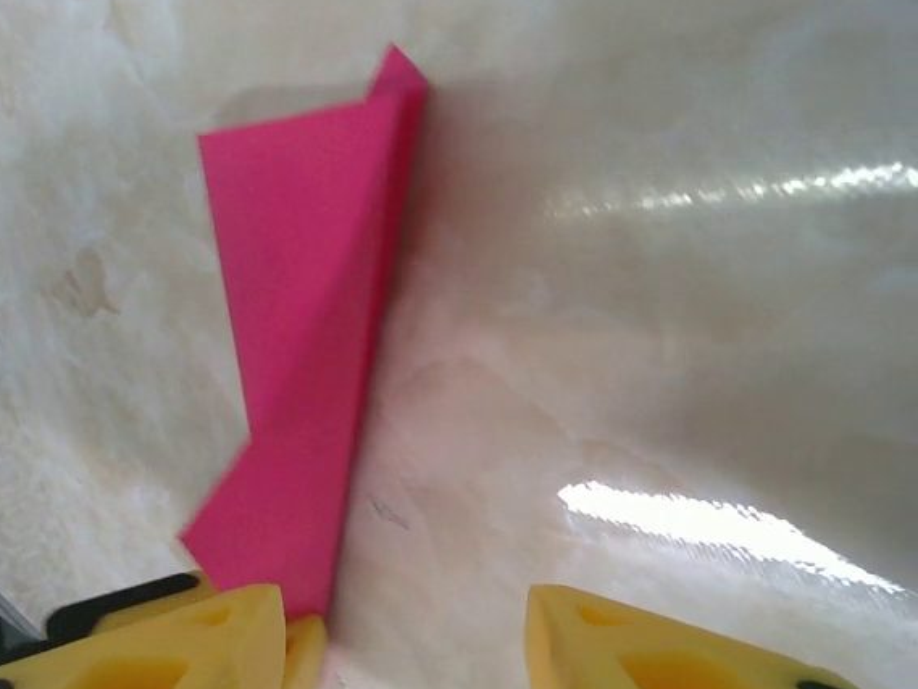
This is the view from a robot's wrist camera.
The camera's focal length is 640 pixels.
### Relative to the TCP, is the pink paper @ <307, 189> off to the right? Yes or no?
No

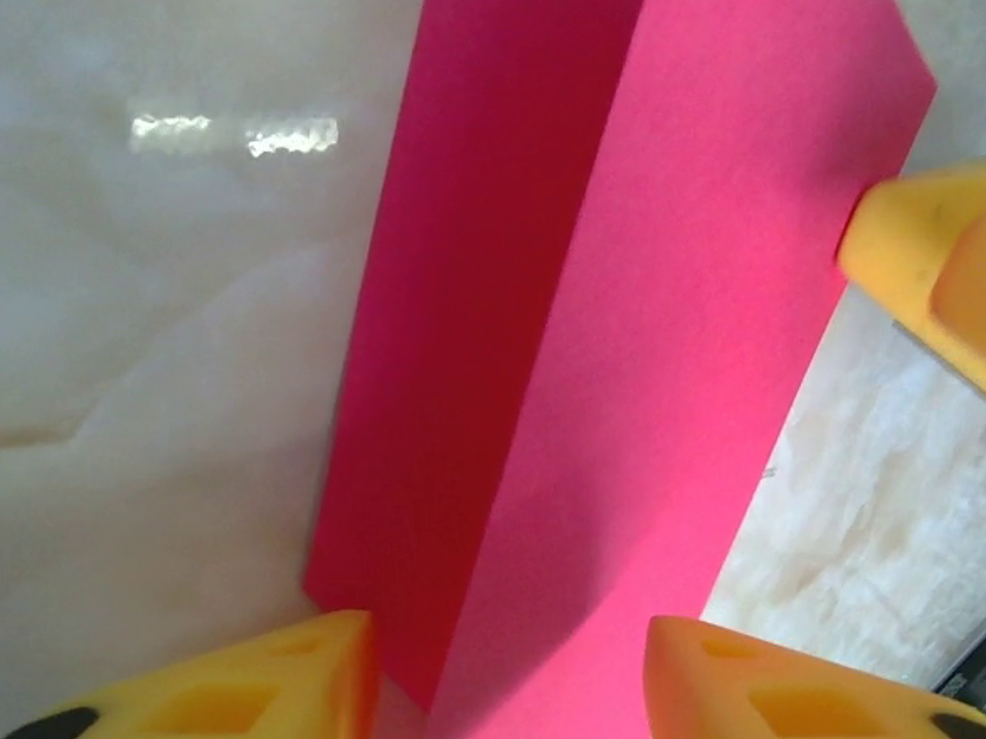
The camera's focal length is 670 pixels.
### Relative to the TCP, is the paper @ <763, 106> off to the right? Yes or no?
Yes

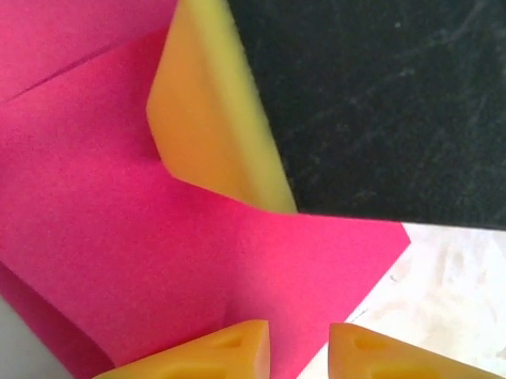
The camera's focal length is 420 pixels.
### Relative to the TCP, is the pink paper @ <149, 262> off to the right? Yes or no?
No

